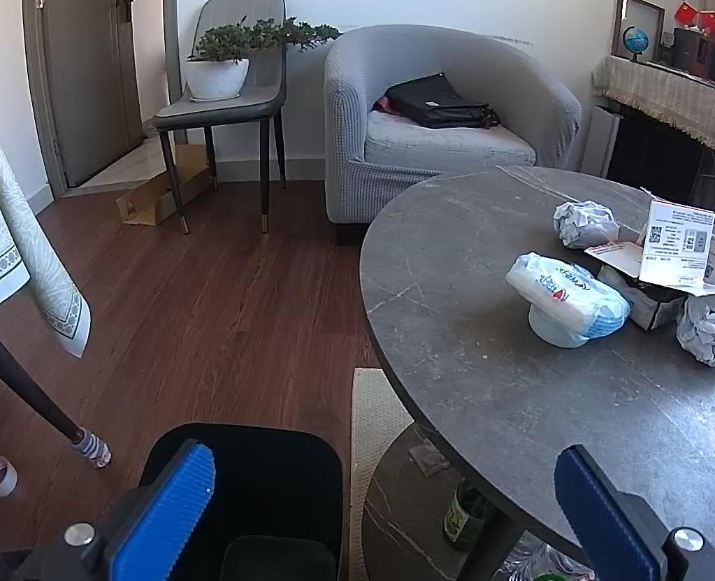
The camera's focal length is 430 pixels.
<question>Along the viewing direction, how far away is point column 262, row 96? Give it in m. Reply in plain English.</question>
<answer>1.28 m or so.</answer>
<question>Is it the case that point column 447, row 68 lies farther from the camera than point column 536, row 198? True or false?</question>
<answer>True.</answer>
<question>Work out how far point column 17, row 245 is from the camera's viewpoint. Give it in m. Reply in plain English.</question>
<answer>That's 0.41 m.</answer>
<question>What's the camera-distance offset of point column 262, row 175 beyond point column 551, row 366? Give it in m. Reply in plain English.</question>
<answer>Point column 262, row 175 sits 1.13 m further back.</answer>
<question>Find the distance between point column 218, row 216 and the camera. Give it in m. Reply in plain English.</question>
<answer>Looks like 1.53 m.</answer>
